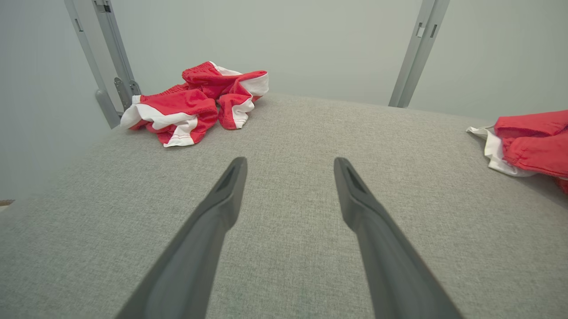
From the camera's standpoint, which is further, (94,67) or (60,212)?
(94,67)

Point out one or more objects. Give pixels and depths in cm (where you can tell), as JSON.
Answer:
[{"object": "crumpled garment", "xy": [199, 104], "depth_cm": 30.0}, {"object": "folded garment", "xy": [532, 142]}]

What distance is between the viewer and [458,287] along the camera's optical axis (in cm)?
16.7

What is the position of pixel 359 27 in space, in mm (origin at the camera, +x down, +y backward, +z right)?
(-353, -600, 212)

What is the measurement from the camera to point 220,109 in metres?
0.348

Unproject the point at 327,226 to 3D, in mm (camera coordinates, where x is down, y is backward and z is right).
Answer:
(68, -201, 41)

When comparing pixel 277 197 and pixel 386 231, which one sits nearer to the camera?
pixel 386 231

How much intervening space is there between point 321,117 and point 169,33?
0.599m

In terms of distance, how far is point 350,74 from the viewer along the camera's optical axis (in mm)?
668

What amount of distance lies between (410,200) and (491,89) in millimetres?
697

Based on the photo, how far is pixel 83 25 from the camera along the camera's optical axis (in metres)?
0.583

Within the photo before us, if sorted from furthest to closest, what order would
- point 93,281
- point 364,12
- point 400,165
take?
point 364,12 → point 400,165 → point 93,281

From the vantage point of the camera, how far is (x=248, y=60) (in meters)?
0.679

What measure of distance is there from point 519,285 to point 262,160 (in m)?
0.259

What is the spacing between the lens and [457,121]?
0.374 meters

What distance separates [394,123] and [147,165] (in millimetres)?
359

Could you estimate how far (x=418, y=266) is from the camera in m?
0.061

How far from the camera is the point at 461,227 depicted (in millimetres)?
208
